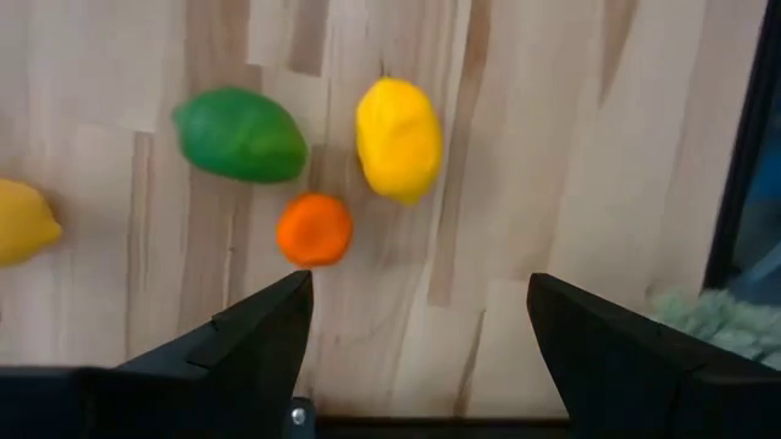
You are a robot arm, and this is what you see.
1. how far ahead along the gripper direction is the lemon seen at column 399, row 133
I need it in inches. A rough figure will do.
Approximately 5 in.
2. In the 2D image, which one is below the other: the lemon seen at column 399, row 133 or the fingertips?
The fingertips appear below the lemon seen at column 399, row 133 in the 2D image.
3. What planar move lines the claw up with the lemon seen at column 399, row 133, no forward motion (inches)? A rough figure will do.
Shift 0 in left and 1 in up.
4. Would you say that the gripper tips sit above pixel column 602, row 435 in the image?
Yes.
